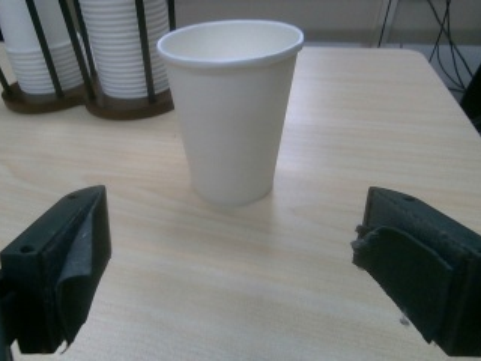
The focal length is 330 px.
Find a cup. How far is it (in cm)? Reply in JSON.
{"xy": [232, 106], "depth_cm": 15.5}
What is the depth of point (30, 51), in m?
0.309
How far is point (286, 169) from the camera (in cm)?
22.2
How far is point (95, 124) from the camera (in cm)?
29.9
